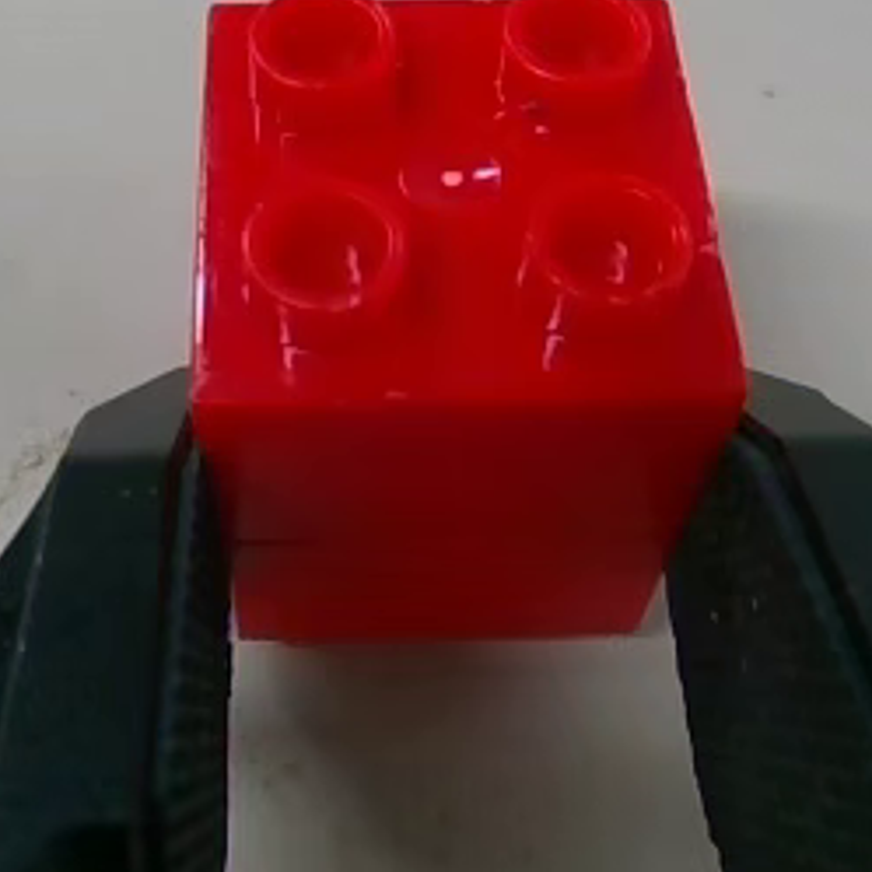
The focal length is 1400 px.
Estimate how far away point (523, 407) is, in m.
0.074
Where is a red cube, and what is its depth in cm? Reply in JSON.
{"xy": [471, 372], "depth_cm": 7.5}
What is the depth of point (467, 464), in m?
0.079
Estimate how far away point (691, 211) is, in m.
0.080
